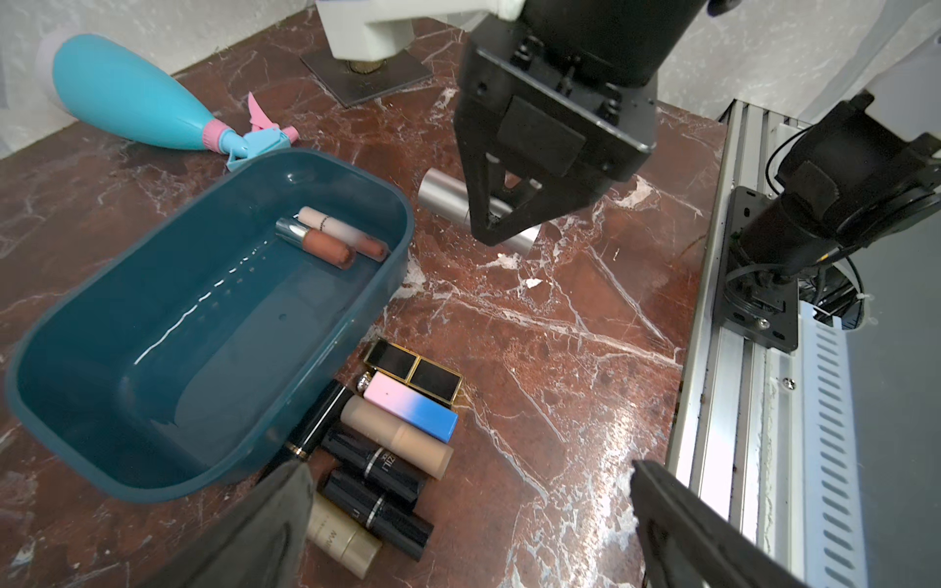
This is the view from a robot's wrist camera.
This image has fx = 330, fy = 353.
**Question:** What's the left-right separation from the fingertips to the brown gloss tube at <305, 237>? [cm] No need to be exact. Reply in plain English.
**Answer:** The side offset from the fingertips to the brown gloss tube at <305, 237> works out to 15 cm to the left.

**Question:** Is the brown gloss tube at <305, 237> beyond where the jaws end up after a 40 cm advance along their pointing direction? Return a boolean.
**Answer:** False

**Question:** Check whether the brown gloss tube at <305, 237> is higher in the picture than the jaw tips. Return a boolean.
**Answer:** True.

